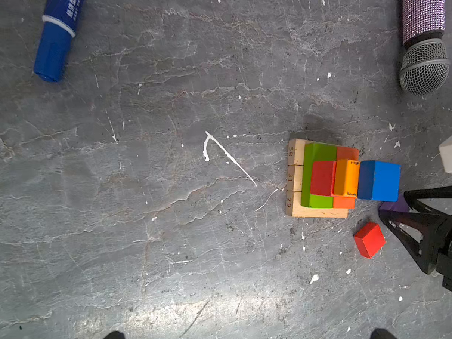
What distance separates the blue marker pen at (x=63, y=5) from the camera? In cm, please. Roughly is fine. Digits only.

17

Jaw opening for the red block at (x=370, y=239)? In cm, please. Roughly is fine. Digits only.

3

I want to know how far the glittery microphone at (x=424, y=64) is from the camera. In cm, please. Roughly is fine. Digits only.

28

